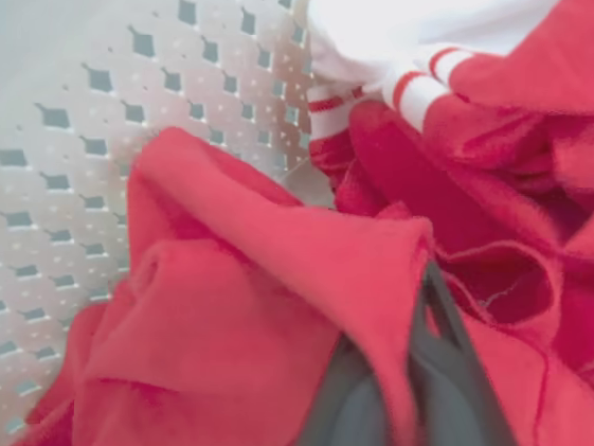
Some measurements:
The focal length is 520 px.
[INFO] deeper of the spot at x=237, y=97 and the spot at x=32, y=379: the spot at x=32, y=379
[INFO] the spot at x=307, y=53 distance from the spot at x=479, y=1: 54 mm
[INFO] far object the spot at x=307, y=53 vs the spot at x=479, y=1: the spot at x=307, y=53
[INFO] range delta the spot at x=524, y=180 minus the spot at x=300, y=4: -32 mm
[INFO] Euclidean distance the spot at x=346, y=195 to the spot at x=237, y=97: 43 mm
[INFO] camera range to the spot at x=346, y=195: 163 mm
